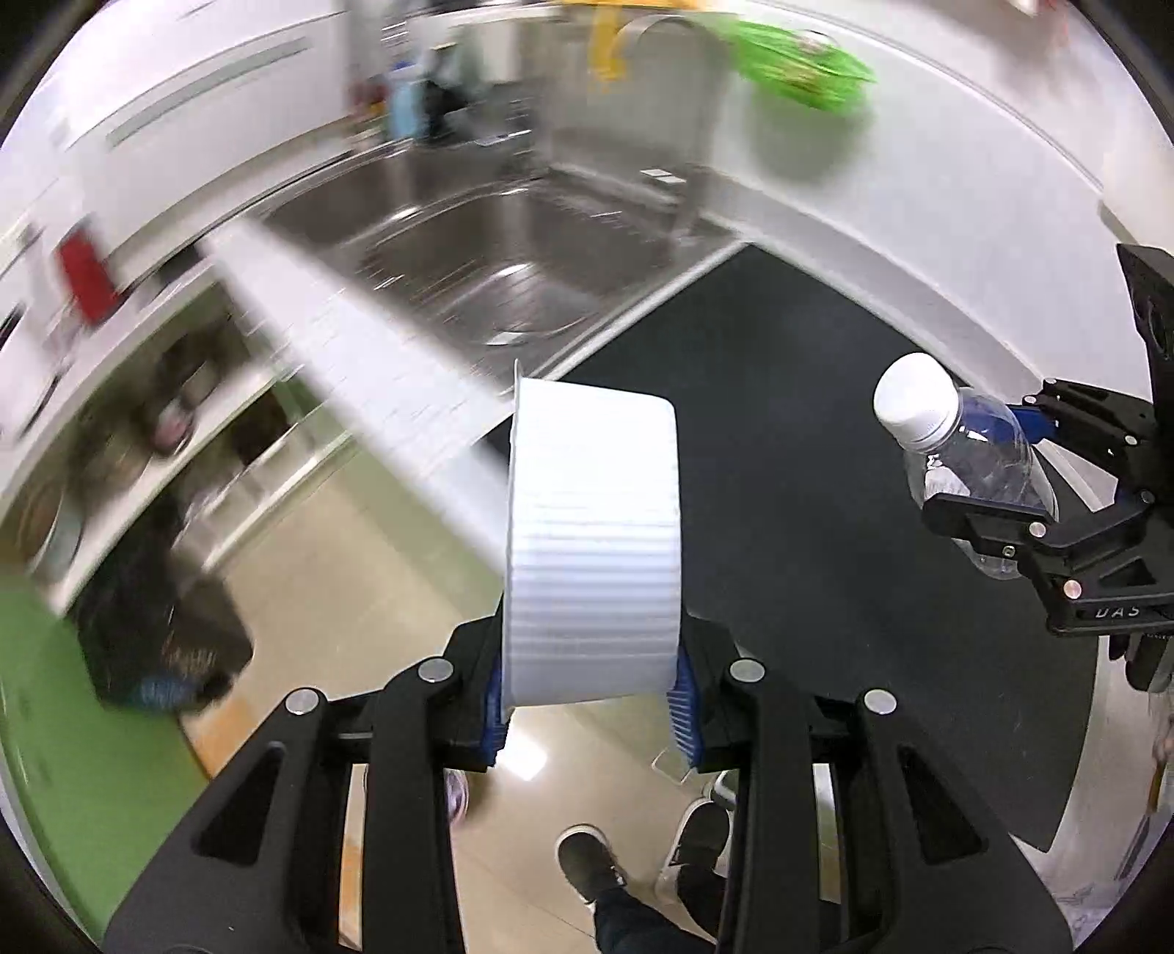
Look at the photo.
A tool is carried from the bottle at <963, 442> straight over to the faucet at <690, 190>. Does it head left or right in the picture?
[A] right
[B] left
[B] left
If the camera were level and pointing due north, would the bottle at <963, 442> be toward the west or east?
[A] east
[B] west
[A] east
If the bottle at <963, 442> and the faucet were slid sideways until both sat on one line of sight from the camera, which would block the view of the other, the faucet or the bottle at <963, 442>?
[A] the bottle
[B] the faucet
[A] the bottle
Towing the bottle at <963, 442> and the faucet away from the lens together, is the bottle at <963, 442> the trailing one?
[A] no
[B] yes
[B] yes
